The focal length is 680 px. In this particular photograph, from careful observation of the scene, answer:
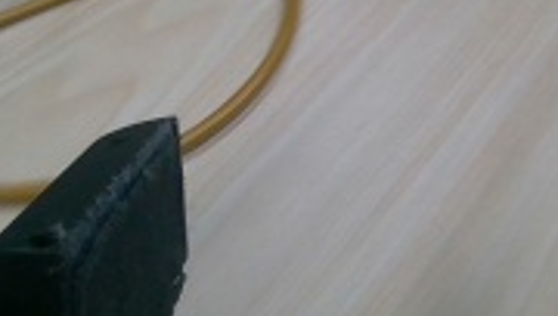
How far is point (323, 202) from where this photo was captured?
0.188 meters

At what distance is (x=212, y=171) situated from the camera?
0.639 feet

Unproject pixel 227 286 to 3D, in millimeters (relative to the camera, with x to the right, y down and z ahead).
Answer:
(-12, 32, 176)

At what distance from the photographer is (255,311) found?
172 millimetres

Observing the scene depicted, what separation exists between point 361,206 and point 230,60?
0.066 m

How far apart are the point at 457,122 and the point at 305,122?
1.82 inches

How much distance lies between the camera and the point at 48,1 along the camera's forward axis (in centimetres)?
23.1

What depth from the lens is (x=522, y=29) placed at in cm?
22.0

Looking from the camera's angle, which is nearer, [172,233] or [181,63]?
[172,233]

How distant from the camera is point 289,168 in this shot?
0.194m

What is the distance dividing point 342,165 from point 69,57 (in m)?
0.095

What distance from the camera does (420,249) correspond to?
178 millimetres

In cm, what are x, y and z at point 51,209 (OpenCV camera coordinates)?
(-2.4, 0.5, 7.4)

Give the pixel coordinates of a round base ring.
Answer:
[35,17]

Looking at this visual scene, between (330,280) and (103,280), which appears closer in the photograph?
(103,280)

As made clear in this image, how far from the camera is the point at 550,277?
0.171 metres

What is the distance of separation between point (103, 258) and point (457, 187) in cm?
13.3
